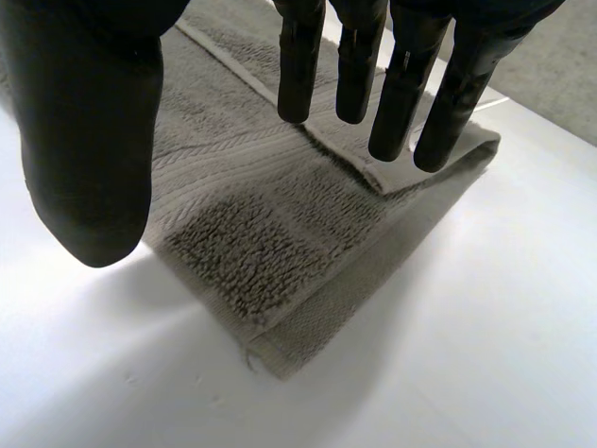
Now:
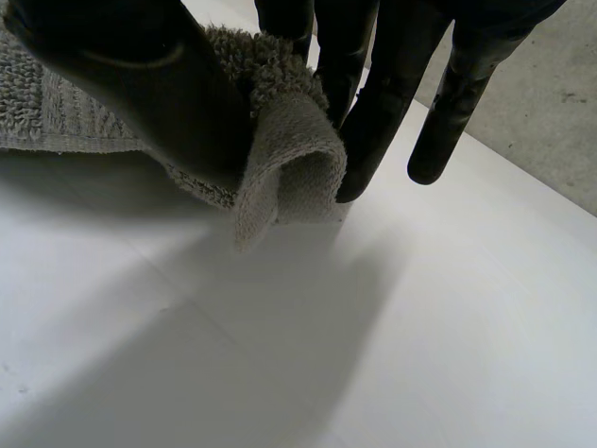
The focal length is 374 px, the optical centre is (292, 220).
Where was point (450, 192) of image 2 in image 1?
[561, 197]
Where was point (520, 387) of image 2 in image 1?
out of view
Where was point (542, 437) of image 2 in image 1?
out of view
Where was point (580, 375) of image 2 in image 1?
out of view
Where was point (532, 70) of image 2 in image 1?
out of view
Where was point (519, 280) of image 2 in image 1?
out of view
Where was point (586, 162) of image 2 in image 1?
out of view
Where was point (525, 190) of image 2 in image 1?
out of view
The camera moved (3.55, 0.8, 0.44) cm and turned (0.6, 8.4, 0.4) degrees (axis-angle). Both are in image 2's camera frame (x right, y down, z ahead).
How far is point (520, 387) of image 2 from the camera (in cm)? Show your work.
Match in image 1: out of view, so can't triangulate
Estimated depth ~ 17.6 cm
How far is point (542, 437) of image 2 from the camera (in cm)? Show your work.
Match in image 1: out of view, so can't triangulate
Estimated depth ~ 15.8 cm
